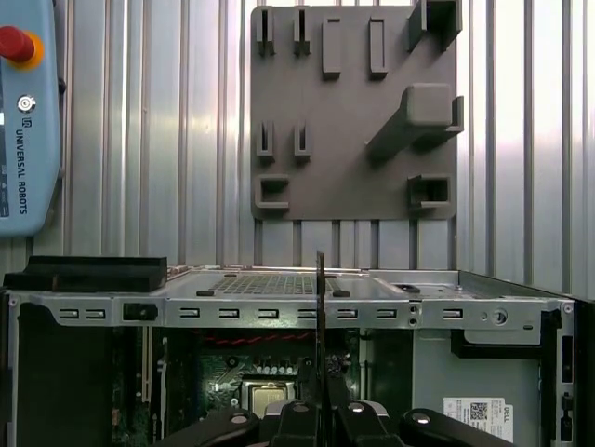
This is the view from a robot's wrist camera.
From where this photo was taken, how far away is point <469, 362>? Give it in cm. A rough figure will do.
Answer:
Around 22 cm
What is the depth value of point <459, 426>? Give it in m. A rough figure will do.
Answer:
Around 0.10 m
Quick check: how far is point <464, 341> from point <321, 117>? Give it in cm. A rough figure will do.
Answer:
Around 25 cm
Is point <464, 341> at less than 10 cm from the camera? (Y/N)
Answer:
N
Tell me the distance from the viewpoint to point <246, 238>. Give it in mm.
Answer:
Around 375 mm
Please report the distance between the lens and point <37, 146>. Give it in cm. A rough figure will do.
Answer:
Around 34 cm
